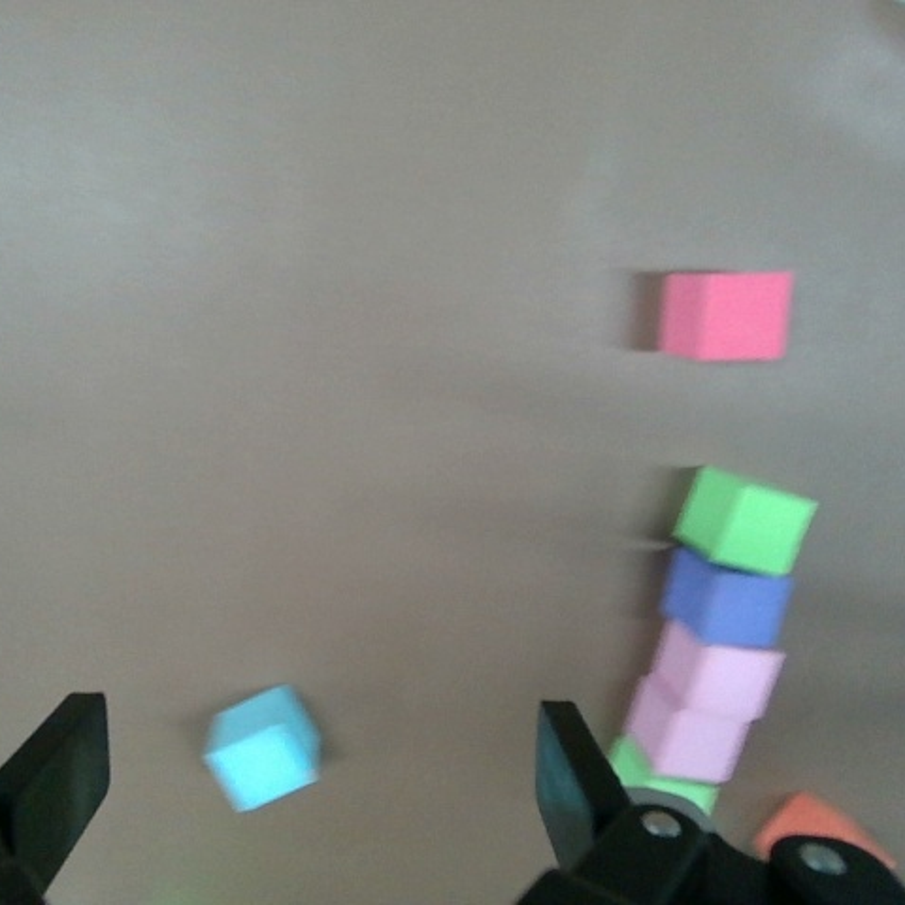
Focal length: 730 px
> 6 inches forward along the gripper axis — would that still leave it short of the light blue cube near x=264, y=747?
Yes
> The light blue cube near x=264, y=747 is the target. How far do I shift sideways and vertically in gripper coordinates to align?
Left by 7.1 centimetres; down by 19.1 centimetres
